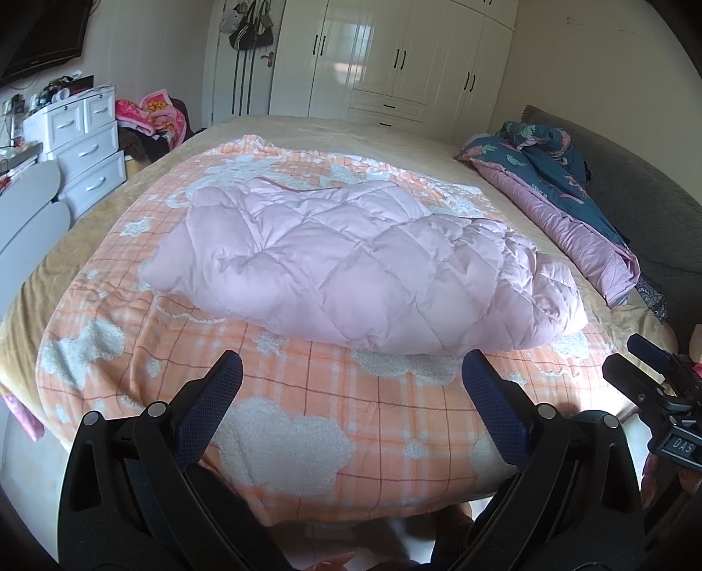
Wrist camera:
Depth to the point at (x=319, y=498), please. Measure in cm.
approximately 19.0 cm
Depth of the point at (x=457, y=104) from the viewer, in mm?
approximately 2321 mm
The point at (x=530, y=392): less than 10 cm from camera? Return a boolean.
false
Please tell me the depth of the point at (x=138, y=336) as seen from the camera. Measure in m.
approximately 0.238 m
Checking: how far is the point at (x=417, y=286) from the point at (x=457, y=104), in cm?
approximately 301.3 cm
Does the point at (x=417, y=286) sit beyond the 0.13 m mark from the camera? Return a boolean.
true
